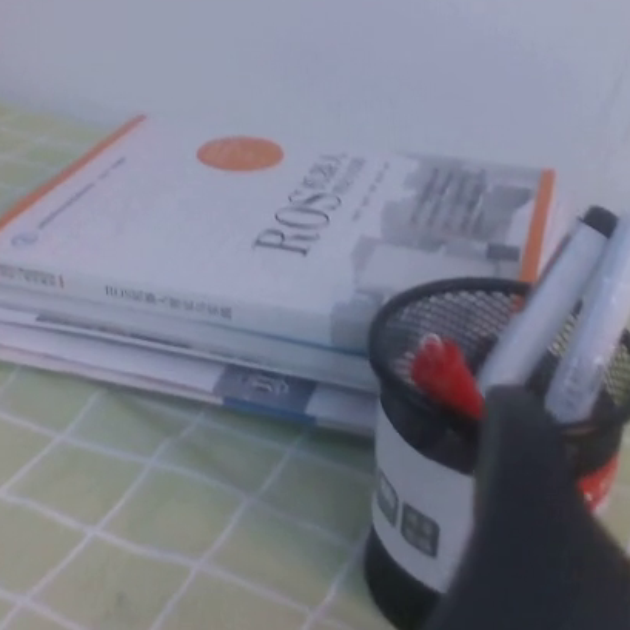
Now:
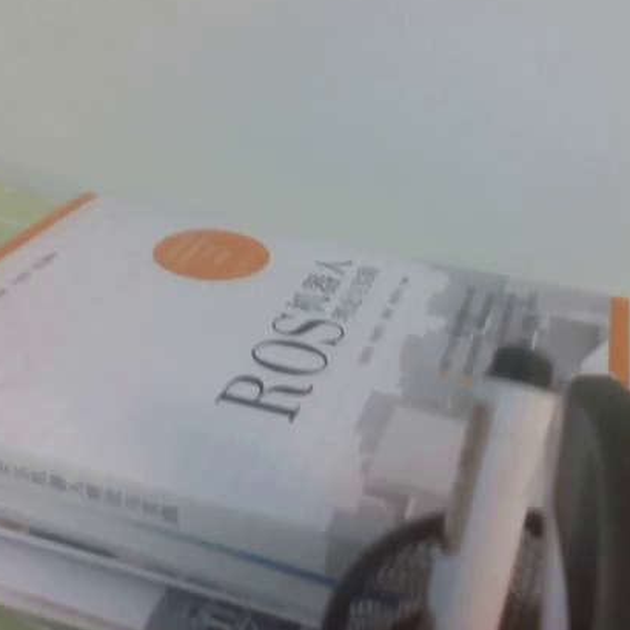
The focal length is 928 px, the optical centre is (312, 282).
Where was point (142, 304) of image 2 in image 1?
[193, 188]
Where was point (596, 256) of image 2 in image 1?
[541, 144]
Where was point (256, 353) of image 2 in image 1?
[278, 216]
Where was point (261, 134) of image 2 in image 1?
[273, 63]
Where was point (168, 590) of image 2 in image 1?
[227, 366]
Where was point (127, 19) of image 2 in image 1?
out of view
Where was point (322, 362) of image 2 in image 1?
[325, 220]
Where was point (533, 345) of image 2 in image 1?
[479, 204]
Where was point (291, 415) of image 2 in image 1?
[305, 252]
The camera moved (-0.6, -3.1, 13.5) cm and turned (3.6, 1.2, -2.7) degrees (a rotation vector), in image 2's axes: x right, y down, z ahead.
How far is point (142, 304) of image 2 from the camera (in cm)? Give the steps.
Match in image 1: (193, 188)
Lens distortion: small
With the camera's turn undone = (193, 188) rotated by (-3.6, -1.2, 2.7) degrees = (177, 240)
Shift in y = 240 - 304 = -64 px
Pixels from centre = 240 - 282 = -42 px
Depth = (focal length * move down - pixels from centre * move ahead) / shift = (928 * (-3.1) - (-42) * 13.5) / (-64) = (-2876.8 - (-567)) / (-64) = -2309.8 / (-64) = 36.1 cm
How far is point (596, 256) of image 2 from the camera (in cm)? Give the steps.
Match in image 1: (541, 144)
Lens distortion: small
With the camera's turn undone = (541, 144) rotated by (-3.6, -1.2, 2.7) degrees = (524, 214)
Shift in x = 524 - 596 = -72 px
Pixels from centre = 524 - 312 = 212 px
Depth = (focal length * move right - pixels from centre * move ahead) / shift = (928 * (-0.6) - 212 * 13.5) / (-72) = (-556.8 - 2862) / (-72) = -3418.8 / (-72) = 47.5 cm
